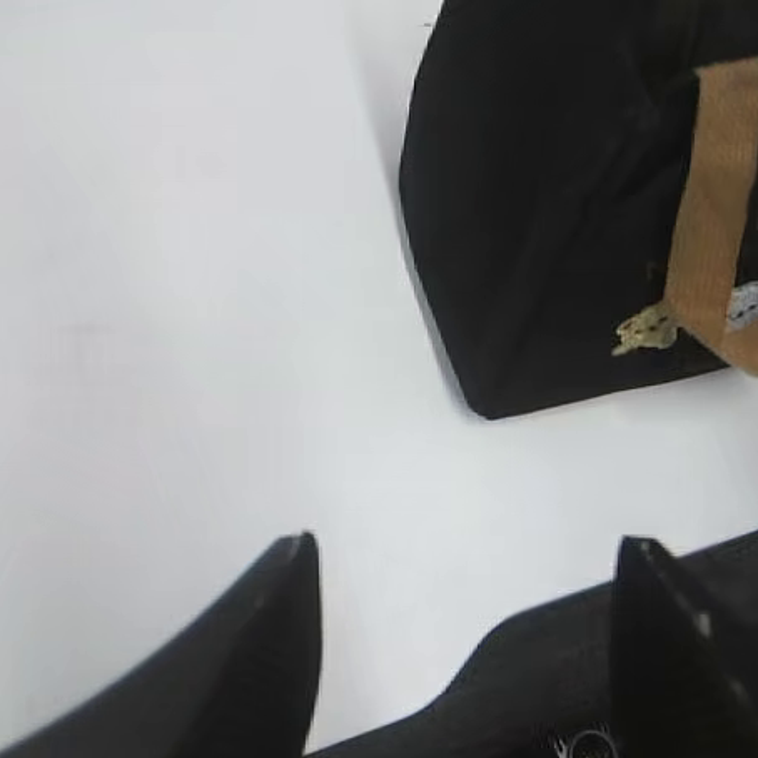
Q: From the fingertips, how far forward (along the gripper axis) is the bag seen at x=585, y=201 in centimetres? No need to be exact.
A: 18
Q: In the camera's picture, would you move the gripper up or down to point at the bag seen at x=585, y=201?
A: up
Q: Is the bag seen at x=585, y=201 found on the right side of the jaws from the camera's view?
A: yes
